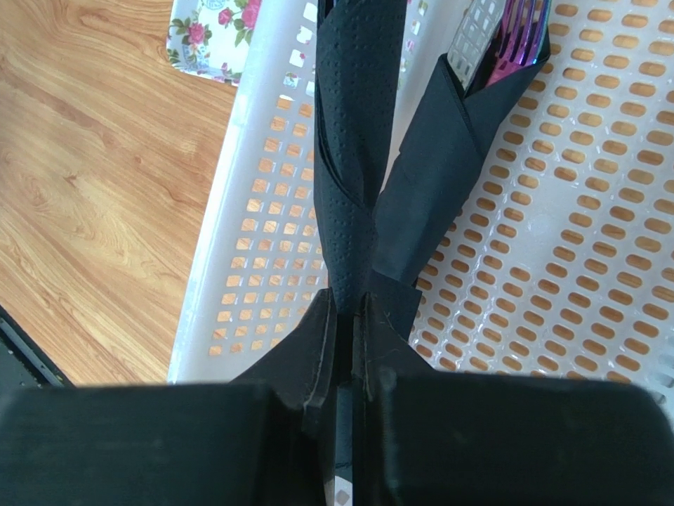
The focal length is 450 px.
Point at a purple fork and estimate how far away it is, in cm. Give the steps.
Position in the image: (521, 25)
Edges: (499, 38), (540, 47)
Size in pixels = √((540 - 499)² + (47 - 38)²) = 42 px
True size ≈ 2.1 cm
Distance = focal length × true size / size in pixels = 450 × 2.1 / 42 = 22.5 cm
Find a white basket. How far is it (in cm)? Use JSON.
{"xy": [609, 273], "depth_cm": 22.9}
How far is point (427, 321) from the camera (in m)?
0.279
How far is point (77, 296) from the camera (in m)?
0.474
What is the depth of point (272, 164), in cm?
22.9
